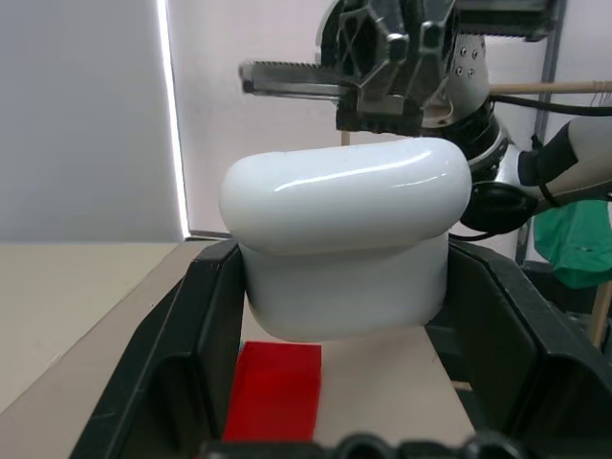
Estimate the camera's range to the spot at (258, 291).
Roughly 92 mm.
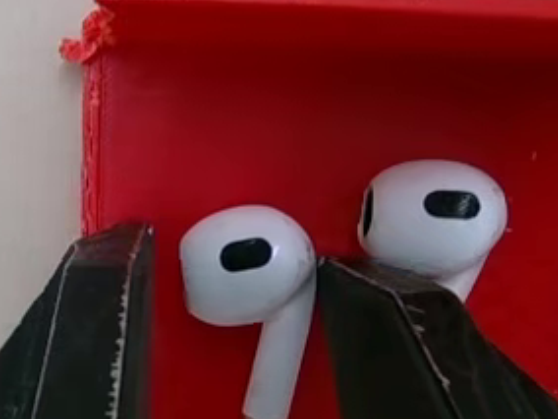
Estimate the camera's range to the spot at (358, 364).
Roughly 87 mm.
